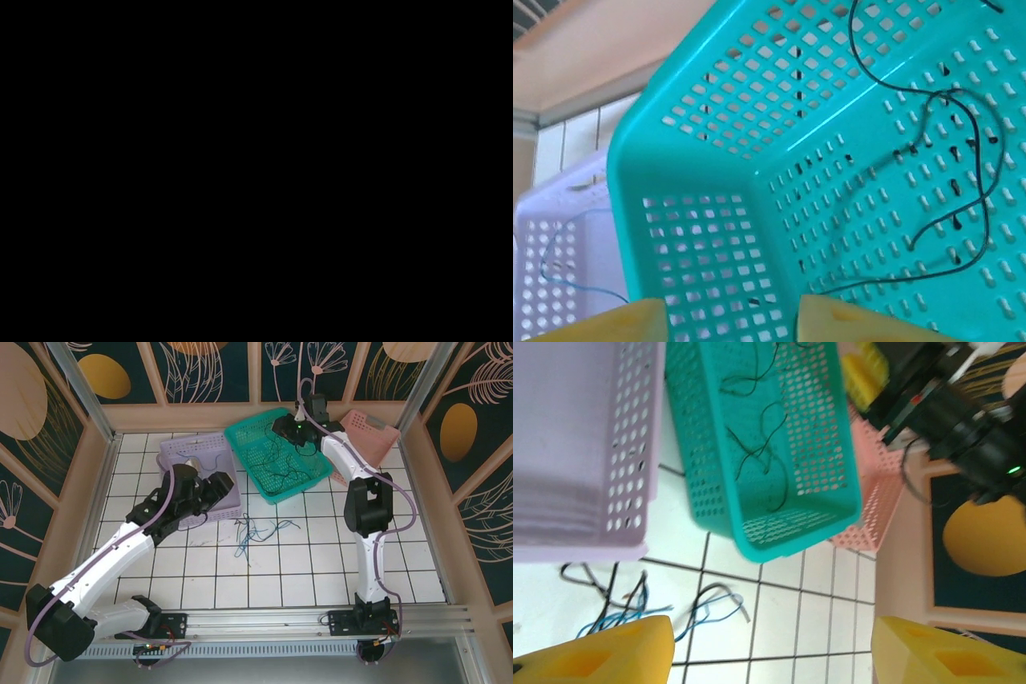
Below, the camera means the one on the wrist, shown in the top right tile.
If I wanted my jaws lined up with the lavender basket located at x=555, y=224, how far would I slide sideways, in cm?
Left 19.5 centimetres.

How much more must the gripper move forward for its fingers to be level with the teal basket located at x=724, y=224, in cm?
16.9 centimetres.

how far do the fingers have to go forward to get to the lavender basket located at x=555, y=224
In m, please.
0.325 metres.

